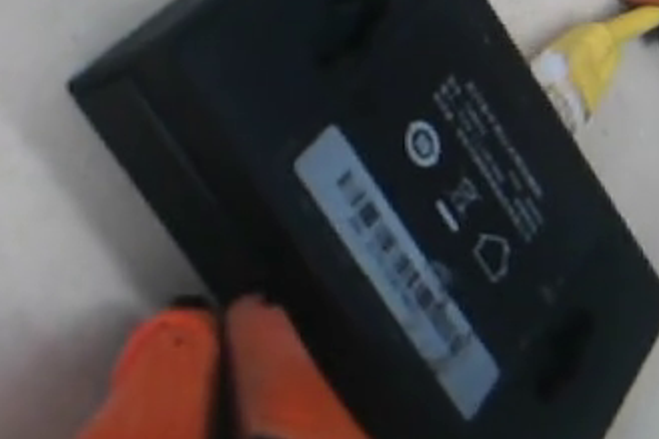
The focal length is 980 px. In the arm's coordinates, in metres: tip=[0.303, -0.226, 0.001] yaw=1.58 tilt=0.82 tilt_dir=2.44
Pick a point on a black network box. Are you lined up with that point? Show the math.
Black network box: at (383, 173)
Where the gripper would land if lowered straight down: (231, 368)
Offset right in the image ≈ 0.008 m
Offset up in the image ≈ 0.022 m
Image right, in the arm's axes = (cos(yaw), sin(yaw)) = (cos(1.58), sin(1.58)) = (-0.009, 1.000)
Image up, in the arm's axes = (-sin(yaw), cos(yaw)) = (-1.000, -0.009)
Move = offset right · image right + offset up · image up = 0.008 · (-0.009, 1.000) + 0.022 · (-1.000, -0.009) = (-0.022, 0.008) m
Target = tip + move = (0.303, -0.226) + (-0.022, 0.008) = (0.281, -0.218) m
Length of the move = √((-0.022)² + 0.008²) = 0.023 m
Lined up (within 0.02 m)? 0.023 ≥ 0.02, so no
